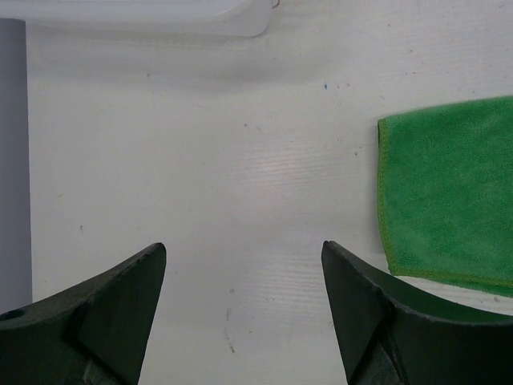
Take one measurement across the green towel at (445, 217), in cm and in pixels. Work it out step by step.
Physical size: about 12.9 cm
Edge pixels: (445, 106), (445, 282)
Apparent size = 282 - 106 = 176 px
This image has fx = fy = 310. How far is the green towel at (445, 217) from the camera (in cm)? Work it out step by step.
Distance = focal length * physical size / apparent size = 310 * 12.9 / 176 = 22.7 cm
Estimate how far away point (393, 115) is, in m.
0.244
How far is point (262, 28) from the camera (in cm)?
27.2
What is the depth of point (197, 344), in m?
0.302
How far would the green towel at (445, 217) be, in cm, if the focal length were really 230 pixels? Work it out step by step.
Distance = focal length * physical size / apparent size = 230 * 12.9 / 176 = 16.9 cm
